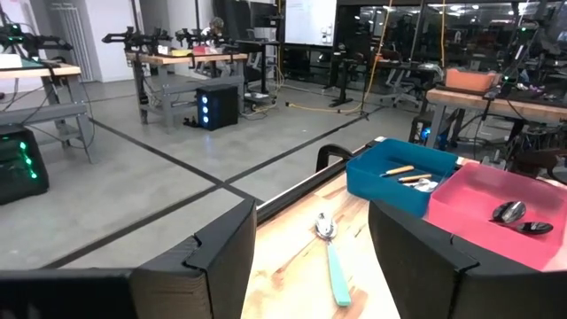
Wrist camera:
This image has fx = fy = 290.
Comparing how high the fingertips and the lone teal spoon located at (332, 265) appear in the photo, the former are higher.
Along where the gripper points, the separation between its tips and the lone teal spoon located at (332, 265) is 25.5 centimetres.
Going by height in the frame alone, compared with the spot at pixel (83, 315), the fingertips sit higher.
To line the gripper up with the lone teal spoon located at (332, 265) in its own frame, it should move 5.8 centimetres to the right and 23.7 centimetres down.
